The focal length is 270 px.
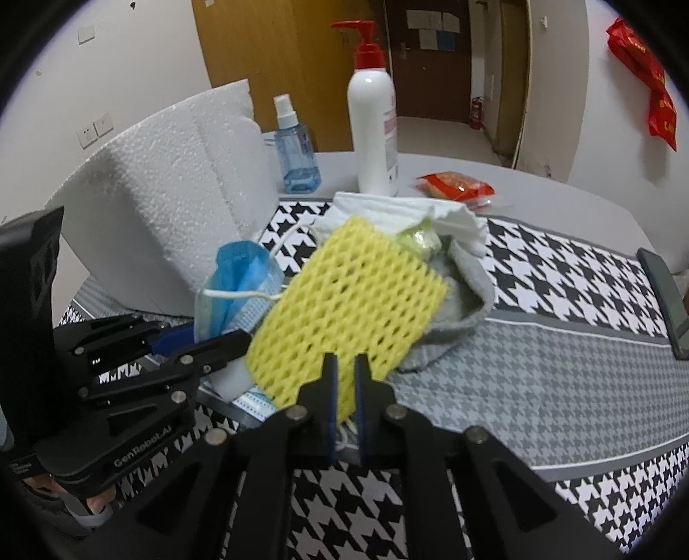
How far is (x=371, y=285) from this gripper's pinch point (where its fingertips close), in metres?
0.042

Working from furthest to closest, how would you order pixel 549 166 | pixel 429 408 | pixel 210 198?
pixel 549 166, pixel 210 198, pixel 429 408

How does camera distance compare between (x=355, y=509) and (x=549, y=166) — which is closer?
(x=355, y=509)

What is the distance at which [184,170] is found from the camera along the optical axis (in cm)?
13.8

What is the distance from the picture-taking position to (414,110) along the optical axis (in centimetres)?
283.8

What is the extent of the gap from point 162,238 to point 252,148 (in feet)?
0.467

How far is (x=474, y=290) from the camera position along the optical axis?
146 millimetres

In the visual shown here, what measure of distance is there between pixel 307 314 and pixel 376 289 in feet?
0.122

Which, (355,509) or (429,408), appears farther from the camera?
(429,408)

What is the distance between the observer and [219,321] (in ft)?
0.449

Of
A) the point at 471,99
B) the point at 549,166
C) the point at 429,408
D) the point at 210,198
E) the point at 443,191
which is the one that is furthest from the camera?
the point at 471,99

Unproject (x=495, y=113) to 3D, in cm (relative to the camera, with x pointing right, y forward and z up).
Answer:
(150.5, 185.6, 179.5)

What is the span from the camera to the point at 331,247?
0.142 meters

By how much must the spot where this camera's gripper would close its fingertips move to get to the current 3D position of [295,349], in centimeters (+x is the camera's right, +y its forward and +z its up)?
(-2.6, 0.2, 0.8)

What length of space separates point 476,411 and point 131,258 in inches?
10.13

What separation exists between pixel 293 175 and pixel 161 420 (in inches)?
11.60

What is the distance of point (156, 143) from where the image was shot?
10.8 centimetres

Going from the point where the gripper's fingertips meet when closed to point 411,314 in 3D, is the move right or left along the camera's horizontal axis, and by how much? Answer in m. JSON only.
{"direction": "right", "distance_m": 0.033}

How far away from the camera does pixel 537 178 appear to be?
0.294 m

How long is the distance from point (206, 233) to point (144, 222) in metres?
0.056

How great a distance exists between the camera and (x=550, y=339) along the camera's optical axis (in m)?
0.150

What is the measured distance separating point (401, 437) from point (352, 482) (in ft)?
0.260

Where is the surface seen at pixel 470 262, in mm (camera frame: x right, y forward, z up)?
(87, 168, 21)

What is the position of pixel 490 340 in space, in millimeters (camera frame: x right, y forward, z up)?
(99, 160, -33)

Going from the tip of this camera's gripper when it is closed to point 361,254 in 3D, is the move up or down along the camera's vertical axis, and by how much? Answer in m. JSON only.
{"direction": "up", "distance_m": 0.056}

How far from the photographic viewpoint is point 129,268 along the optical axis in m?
0.158

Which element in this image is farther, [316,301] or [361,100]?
[361,100]
